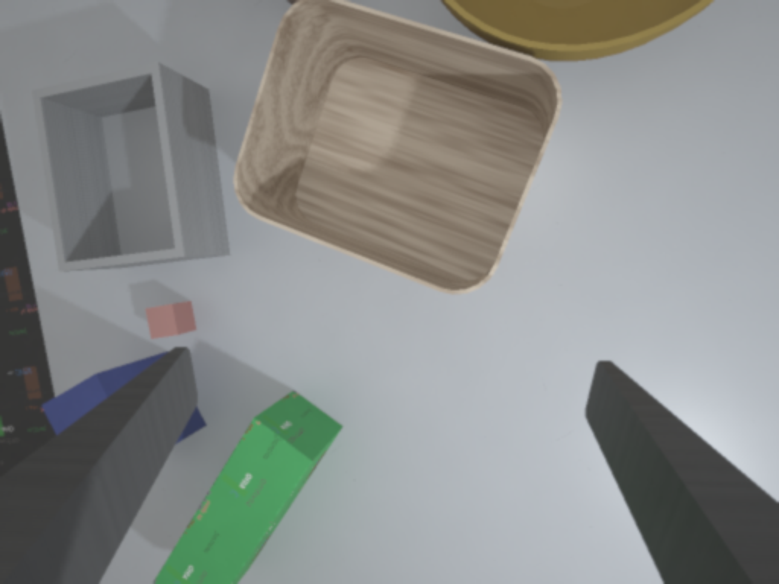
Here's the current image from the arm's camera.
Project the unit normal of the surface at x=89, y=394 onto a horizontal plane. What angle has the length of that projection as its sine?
0 deg.
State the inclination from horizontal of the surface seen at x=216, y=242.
90 deg.
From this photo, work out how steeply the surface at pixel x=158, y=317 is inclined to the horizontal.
0 deg.
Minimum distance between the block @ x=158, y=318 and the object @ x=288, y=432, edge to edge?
9 cm.
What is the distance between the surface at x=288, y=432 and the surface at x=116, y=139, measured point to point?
26 cm.
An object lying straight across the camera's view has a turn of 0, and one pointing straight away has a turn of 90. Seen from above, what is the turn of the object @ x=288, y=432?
57 deg.
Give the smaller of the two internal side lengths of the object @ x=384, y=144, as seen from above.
12 cm.
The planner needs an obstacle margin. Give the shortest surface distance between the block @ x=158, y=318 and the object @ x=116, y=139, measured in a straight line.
3 cm.
